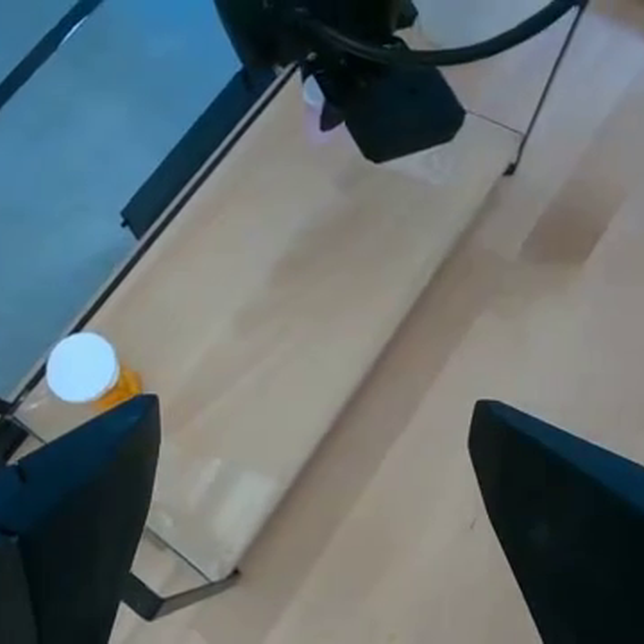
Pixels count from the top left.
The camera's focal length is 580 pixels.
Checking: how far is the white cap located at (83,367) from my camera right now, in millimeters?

367 mm

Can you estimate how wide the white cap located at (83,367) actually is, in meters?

0.047 m

